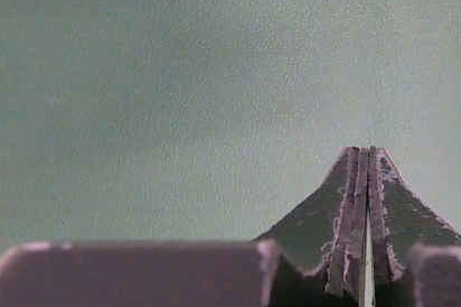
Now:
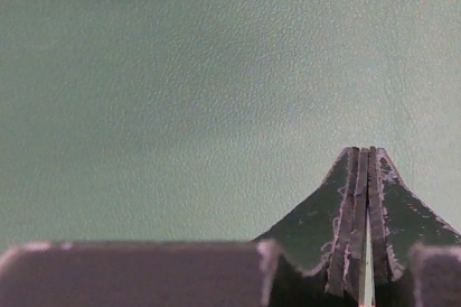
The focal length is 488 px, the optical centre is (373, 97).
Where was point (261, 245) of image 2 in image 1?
on the gripper
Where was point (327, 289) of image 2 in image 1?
on the gripper
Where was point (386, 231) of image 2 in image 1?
on the gripper
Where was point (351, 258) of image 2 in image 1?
on the gripper
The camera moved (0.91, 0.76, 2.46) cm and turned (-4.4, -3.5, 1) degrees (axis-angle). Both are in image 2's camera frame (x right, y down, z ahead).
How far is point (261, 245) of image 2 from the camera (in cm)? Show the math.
Match in image 1: it moves with the camera, so can't triangulate
Depth ≈ 3.4 cm
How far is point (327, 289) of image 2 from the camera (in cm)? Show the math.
Match in image 1: it moves with the camera, so can't triangulate
Depth ≈ 4.5 cm
